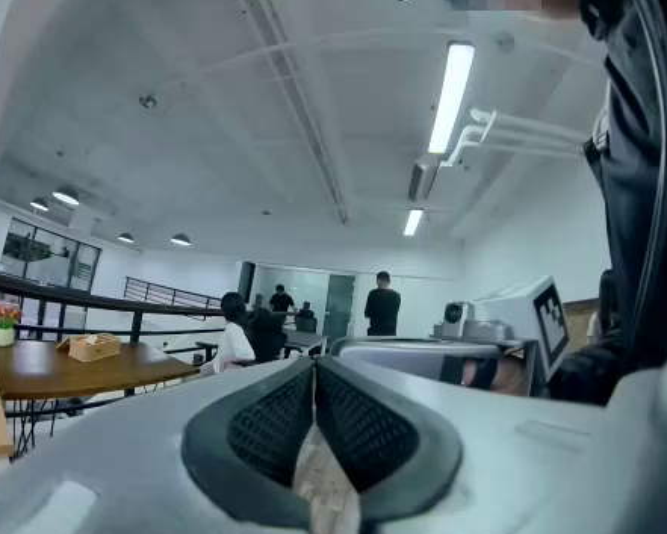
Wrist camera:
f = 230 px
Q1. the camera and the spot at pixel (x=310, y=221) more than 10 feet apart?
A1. Yes.

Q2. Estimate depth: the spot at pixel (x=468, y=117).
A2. Around 6.5 feet.

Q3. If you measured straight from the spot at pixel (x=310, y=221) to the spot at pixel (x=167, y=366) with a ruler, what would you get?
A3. Around 17.5 feet.

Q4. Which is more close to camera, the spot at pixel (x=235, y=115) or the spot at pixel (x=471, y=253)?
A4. The spot at pixel (x=235, y=115).

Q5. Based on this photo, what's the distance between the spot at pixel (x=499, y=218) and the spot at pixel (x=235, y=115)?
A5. Around 15.6 feet.

